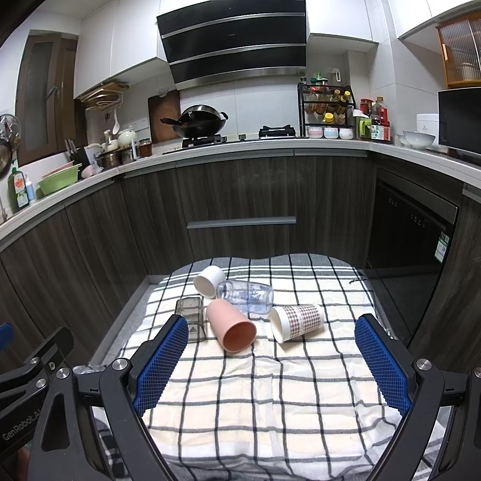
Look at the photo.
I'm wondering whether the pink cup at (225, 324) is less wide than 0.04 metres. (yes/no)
no
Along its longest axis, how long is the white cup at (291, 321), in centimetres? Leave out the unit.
11.3
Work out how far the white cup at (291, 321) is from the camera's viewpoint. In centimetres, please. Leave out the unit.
41.0
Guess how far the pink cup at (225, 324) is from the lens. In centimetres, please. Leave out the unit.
39.9
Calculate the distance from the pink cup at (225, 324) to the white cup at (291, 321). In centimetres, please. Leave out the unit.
12.1
